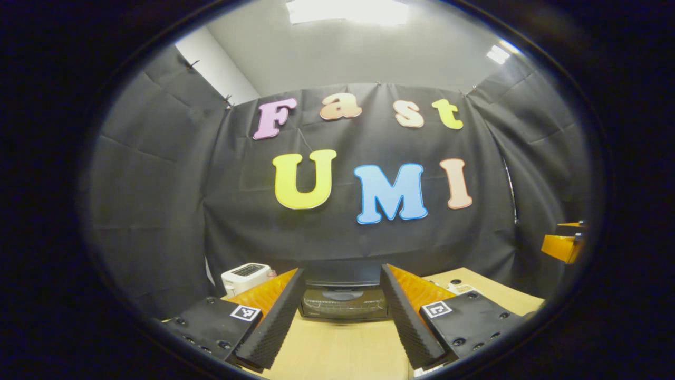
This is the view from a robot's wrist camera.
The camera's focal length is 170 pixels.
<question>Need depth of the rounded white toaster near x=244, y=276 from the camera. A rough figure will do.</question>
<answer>~0.50m</answer>
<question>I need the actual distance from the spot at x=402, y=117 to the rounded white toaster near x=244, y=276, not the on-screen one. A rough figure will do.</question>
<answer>~1.31m</answer>
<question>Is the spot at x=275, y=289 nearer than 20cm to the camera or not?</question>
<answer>Yes</answer>
